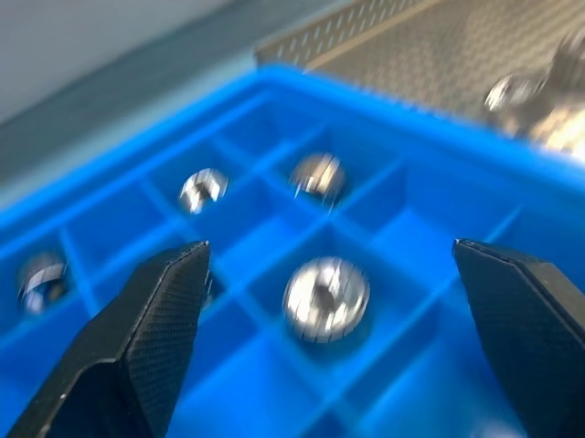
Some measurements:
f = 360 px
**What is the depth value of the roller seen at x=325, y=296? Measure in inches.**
5.8 inches

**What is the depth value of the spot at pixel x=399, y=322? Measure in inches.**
5.8 inches

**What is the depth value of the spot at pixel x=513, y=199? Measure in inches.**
5.4 inches

